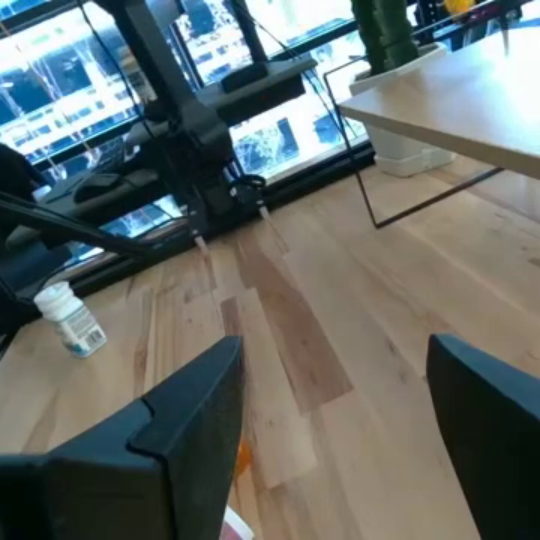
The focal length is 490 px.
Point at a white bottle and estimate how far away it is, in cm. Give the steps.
Position in the image: (63, 308)
Endpoints: (47, 286), (93, 351)
Size in pixels = sqrt((93 - 47)^2 + (351 - 286)^2) = 80 px
Real size: about 9.1 cm
Distance = focal length * real size / size in pixels = 490 * 9.1 / 80 = 55.7 cm
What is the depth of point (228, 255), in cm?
66.0
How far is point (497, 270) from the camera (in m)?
0.405
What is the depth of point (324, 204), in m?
0.686
